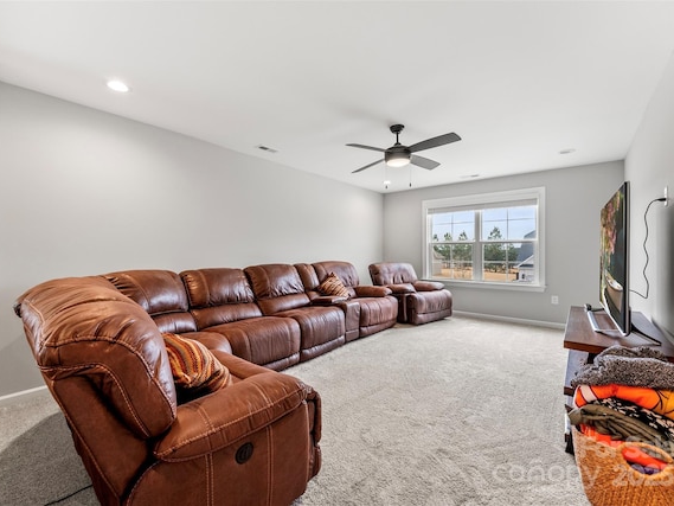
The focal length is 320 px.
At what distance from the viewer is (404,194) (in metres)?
6.72

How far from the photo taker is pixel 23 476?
5.14 feet

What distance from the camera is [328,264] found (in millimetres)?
4936

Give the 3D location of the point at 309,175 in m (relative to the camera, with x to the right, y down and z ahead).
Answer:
(-0.47, -1.29, 5.27)

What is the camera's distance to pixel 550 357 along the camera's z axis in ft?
11.7

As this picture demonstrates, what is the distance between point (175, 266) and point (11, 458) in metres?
2.03

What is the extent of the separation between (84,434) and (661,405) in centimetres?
215

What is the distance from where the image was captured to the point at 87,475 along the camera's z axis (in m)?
1.59

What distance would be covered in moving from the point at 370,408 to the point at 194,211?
9.37 feet

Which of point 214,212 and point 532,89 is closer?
point 532,89

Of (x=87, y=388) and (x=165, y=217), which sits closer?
(x=87, y=388)

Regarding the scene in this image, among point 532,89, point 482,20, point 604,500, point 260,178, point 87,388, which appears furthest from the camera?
point 260,178

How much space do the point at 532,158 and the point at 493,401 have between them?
3468mm

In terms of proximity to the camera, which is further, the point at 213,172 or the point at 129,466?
the point at 213,172

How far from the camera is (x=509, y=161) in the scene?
4628 millimetres

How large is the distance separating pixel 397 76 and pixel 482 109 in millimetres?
1046

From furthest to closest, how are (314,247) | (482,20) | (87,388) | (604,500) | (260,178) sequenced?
1. (314,247)
2. (260,178)
3. (482,20)
4. (604,500)
5. (87,388)

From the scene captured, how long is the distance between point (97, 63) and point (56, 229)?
1444 mm

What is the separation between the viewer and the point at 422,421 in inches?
86.1

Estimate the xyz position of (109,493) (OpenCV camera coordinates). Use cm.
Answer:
(-76, 80, 102)

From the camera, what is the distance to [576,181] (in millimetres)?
4882

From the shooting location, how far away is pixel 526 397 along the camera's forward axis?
101 inches

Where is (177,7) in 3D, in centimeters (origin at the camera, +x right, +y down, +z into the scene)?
(-88, -135, 170)
